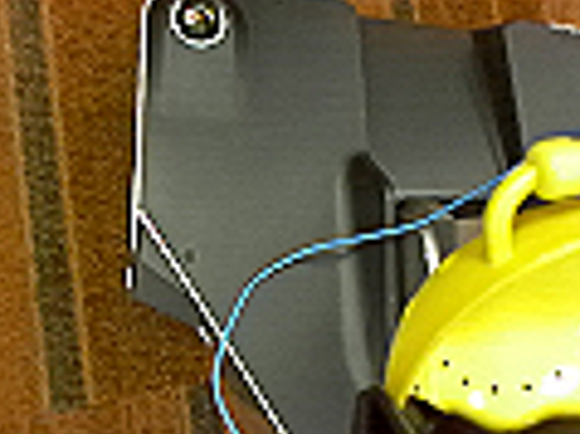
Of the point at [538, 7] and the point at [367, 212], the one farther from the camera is the point at [538, 7].
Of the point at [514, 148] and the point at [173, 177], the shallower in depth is the point at [173, 177].
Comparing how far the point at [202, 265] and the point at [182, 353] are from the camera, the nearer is the point at [202, 265].
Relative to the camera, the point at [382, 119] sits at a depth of 48.8 cm.
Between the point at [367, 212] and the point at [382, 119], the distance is 13.1 cm.
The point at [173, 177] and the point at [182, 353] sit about 38.4 cm from each other.
